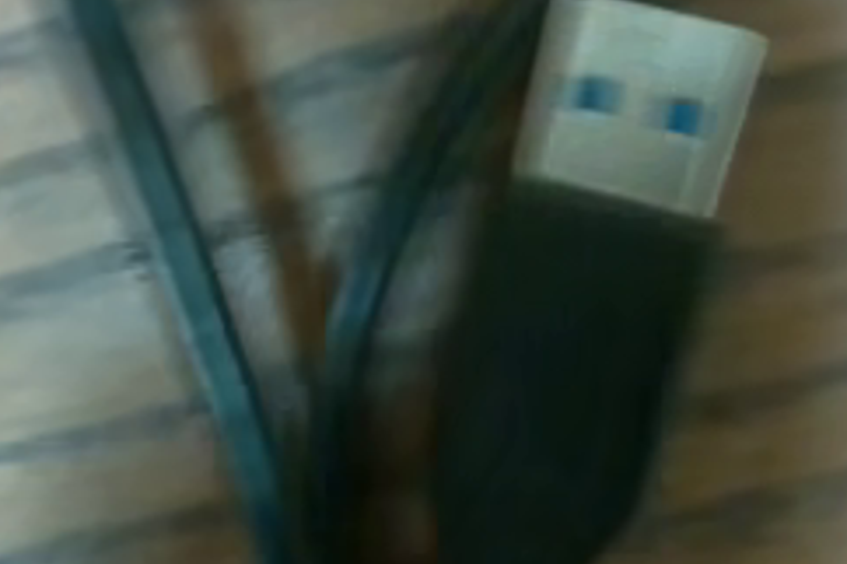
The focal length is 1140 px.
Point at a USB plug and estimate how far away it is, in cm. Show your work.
Pixel: (596, 243)
Edge pixels: (456, 321), (673, 387)
Size in pixels = √((673 − 456)² + (387 − 321)²) = 227 px
Physical size ≈ 1.6 cm
Depth = focal length × physical size ÷ size in pixels = 1140 × 1.6 ÷ 227 = 8.0 cm
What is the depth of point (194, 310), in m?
0.09
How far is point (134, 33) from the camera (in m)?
0.08
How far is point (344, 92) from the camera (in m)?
0.08
